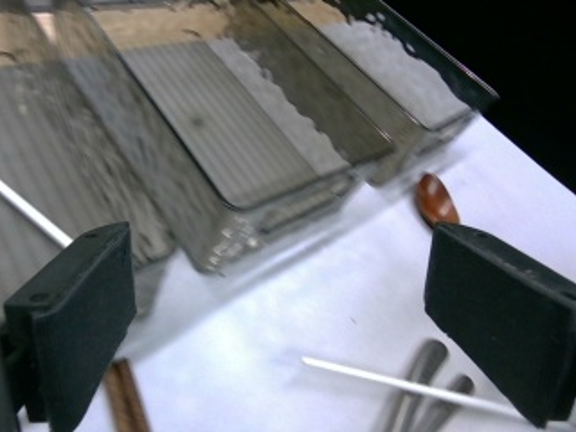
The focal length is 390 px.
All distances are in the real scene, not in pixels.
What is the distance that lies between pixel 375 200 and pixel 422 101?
171 mm

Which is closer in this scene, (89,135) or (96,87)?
(89,135)

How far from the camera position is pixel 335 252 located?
314mm

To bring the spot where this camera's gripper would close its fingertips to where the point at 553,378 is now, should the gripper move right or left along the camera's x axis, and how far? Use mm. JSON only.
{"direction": "right", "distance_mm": 45}

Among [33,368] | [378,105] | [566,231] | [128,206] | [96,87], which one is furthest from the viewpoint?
[566,231]

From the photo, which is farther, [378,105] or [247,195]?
[378,105]

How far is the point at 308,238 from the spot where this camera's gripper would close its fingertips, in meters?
0.199

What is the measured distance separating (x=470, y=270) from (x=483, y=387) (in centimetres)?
26.0

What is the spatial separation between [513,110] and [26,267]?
776 millimetres

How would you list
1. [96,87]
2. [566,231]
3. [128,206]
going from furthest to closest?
[566,231], [96,87], [128,206]

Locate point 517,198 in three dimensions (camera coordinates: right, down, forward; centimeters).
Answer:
(25.6, -1.9, 46.4)

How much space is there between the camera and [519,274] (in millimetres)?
75

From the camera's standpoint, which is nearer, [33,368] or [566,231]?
[33,368]

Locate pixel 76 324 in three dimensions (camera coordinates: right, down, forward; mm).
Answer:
(-37, 19, 65)

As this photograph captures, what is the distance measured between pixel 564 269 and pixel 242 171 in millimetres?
342

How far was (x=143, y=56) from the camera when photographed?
358 millimetres

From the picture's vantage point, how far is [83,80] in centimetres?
29.4

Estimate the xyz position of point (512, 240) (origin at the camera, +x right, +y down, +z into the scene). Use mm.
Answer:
(224, 24, 415)

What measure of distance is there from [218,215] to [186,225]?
0.044 m

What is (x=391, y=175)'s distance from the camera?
375 millimetres

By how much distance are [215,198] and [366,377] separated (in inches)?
6.14

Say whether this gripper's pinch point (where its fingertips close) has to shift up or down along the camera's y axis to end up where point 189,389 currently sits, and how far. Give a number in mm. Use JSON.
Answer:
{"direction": "down", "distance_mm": 91}

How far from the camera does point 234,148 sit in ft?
1.096

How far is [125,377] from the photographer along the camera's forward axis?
200mm

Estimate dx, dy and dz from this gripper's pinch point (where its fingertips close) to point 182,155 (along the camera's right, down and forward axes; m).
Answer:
(-0.059, -0.041, 0.103)

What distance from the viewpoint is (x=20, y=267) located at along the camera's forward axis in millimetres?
209

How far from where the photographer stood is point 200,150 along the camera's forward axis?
0.318m
